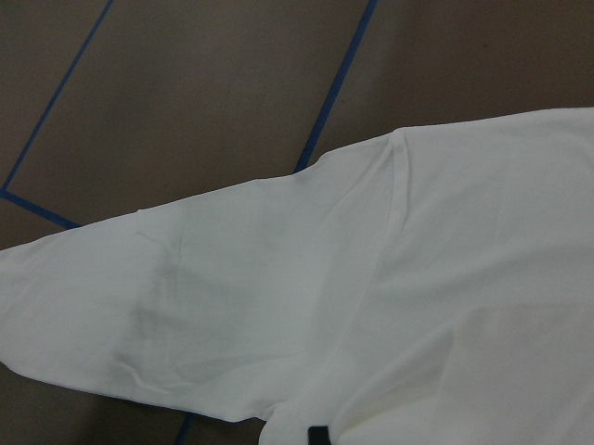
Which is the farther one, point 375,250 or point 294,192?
point 294,192

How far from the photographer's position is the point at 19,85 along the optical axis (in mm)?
627

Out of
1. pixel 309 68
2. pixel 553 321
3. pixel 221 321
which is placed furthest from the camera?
pixel 309 68

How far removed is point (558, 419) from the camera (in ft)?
0.862

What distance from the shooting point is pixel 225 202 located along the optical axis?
416mm

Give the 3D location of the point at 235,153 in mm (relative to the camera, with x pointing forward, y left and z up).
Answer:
(433, 63, 68)

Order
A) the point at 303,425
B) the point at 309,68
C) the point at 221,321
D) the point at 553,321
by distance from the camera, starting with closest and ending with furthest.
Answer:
the point at 553,321 → the point at 303,425 → the point at 221,321 → the point at 309,68

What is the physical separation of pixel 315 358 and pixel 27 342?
0.322 meters

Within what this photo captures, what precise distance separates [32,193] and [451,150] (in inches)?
19.35

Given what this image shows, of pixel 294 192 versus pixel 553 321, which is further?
pixel 294 192

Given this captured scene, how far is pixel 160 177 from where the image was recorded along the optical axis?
460 millimetres

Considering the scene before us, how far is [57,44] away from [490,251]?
0.649 metres

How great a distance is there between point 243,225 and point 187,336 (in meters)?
0.112

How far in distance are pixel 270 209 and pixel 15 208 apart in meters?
0.358

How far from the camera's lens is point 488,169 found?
333 millimetres

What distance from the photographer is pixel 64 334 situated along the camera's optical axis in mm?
436

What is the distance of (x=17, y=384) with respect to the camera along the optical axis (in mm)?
439

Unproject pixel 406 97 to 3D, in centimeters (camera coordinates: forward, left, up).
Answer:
(38.2, -9.6, 11.0)

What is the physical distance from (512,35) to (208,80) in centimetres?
30.7

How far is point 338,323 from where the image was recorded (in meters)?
0.335

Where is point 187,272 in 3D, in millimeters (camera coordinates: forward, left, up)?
(406, 105, -48)

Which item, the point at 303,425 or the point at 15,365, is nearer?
the point at 303,425

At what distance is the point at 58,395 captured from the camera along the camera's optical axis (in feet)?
1.363
